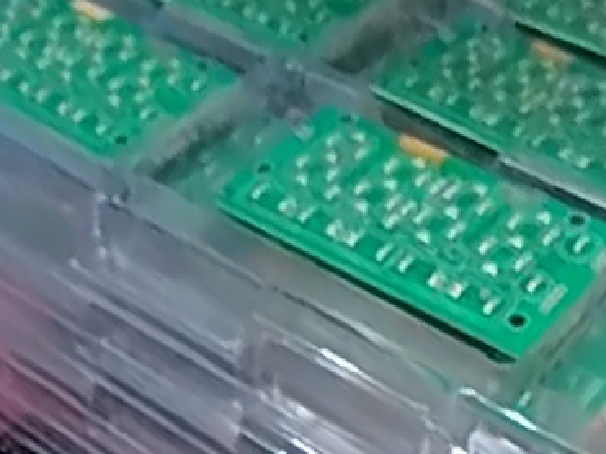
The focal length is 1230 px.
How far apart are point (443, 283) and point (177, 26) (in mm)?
128

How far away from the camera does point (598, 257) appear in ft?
0.930

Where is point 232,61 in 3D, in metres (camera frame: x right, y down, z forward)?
(-0.019, -0.046, 0.344)

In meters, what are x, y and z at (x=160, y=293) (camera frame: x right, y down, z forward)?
(-0.033, 0.016, 0.295)

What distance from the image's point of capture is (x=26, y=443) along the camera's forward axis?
1.219ft

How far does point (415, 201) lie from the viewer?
30.4 centimetres

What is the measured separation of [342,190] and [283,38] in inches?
3.08

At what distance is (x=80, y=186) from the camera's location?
0.963ft

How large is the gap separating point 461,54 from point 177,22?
0.276 feet

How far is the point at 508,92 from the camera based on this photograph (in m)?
0.347

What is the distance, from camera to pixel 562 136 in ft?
1.084

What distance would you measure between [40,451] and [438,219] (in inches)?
5.79

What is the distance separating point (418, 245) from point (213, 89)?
3.17 inches

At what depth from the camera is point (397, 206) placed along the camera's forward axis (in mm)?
302

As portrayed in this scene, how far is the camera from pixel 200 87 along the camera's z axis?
1.103 feet

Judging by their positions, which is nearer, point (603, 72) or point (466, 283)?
point (466, 283)

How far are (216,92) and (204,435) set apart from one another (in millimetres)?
94

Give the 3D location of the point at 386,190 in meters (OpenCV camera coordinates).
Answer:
(0.021, -0.009, 0.308)

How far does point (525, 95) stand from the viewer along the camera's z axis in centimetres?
34.6
